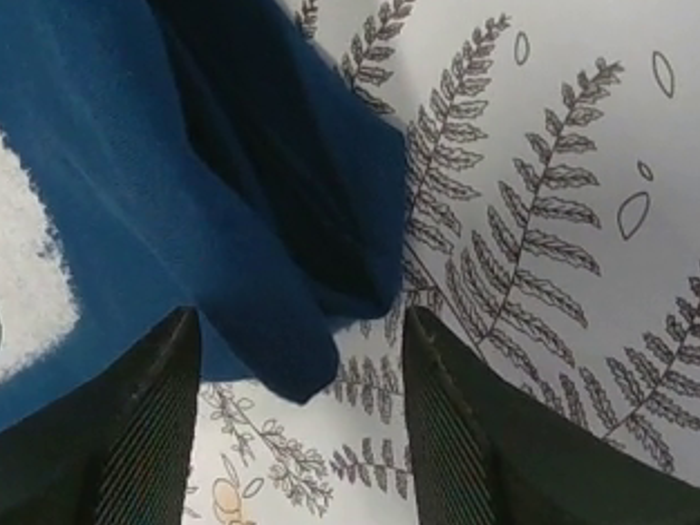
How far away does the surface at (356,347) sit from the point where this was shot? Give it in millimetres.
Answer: About 181 millimetres.
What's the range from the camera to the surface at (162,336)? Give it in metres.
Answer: About 0.128 metres.
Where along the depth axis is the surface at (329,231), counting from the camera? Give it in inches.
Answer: About 6.5 inches.
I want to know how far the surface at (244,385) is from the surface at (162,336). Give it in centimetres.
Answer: About 7.7 centimetres.
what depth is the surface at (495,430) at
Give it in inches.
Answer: About 3.7 inches.
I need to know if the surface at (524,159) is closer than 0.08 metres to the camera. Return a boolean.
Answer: False
